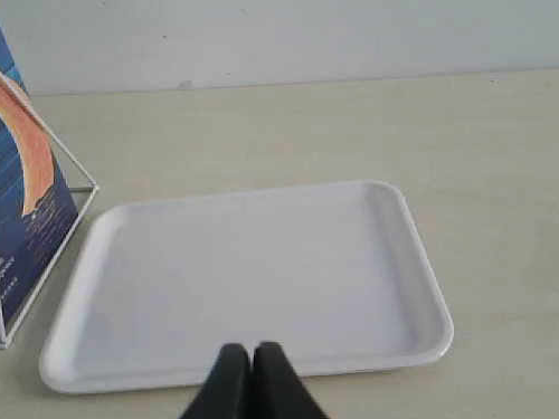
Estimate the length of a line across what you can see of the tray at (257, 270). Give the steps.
Physical size ≈ 26.4 cm
Edge pixels: (62, 300), (433, 270)
Size in pixels = √((433 − 62)² + (300 − 270)²) = 372 px
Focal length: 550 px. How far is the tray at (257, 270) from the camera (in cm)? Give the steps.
Distance from the camera = focal length × physical size ÷ size in pixels = 550 × 26.4 ÷ 372 = 39.0 cm
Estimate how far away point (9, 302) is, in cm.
40.4
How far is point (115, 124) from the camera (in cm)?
64.1
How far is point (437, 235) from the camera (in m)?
0.422
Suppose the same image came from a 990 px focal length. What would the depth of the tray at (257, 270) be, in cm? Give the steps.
Distance from the camera = focal length × physical size ÷ size in pixels = 990 × 26.4 ÷ 372 = 70.3 cm
